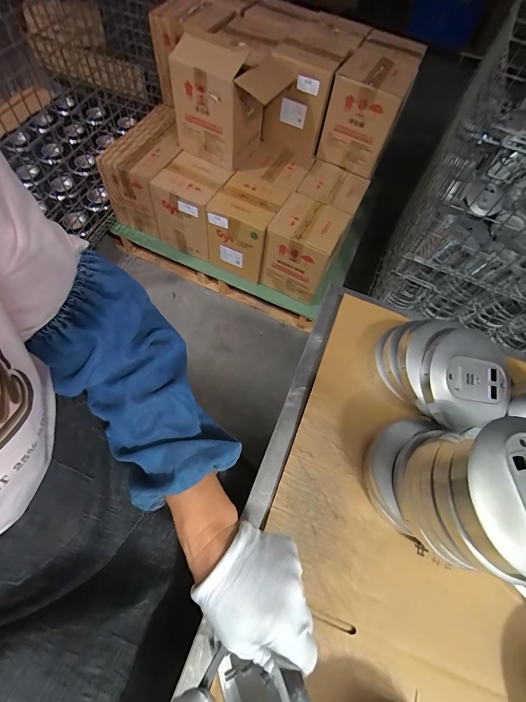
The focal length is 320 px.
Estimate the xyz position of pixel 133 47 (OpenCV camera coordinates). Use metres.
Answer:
(-0.528, -1.237, 1.311)

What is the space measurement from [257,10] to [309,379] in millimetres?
1307

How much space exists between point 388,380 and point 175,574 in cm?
38.4

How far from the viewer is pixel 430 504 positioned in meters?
0.341

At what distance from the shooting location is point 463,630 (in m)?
0.342

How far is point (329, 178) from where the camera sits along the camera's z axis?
1.259m

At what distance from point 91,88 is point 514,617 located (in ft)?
6.935

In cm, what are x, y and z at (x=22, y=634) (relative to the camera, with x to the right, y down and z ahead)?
(-23.7, 27.9, 31.6)

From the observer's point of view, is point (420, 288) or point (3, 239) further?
point (420, 288)

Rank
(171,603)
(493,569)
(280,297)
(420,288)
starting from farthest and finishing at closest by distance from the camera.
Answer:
(280,297) > (420,288) > (171,603) > (493,569)

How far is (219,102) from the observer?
0.938 metres

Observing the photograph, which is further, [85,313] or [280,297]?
[280,297]

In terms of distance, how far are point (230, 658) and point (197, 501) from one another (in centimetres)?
17.6

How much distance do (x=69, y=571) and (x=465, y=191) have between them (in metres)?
1.410

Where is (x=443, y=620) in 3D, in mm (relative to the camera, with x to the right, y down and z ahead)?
(194, 289, 345)

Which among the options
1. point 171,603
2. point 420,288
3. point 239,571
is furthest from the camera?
point 420,288

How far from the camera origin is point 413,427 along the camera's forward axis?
16.33 inches

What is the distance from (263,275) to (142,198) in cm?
51.0

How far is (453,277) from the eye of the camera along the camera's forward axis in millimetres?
1025

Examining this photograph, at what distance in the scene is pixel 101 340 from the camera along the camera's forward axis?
251mm

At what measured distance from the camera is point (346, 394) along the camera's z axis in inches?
17.96

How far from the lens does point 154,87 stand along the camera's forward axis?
1.354 meters

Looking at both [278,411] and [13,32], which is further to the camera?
[13,32]
